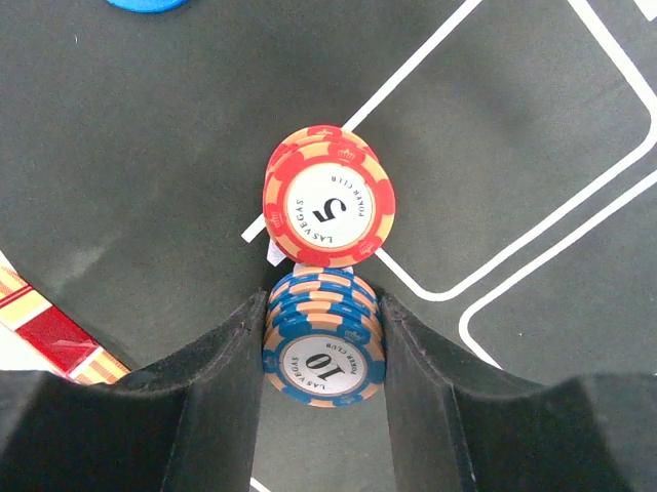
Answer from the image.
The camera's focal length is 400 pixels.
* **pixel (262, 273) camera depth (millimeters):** 152
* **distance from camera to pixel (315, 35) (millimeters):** 121
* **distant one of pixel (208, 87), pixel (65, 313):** pixel (65, 313)
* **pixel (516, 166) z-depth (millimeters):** 129
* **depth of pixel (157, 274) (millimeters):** 157
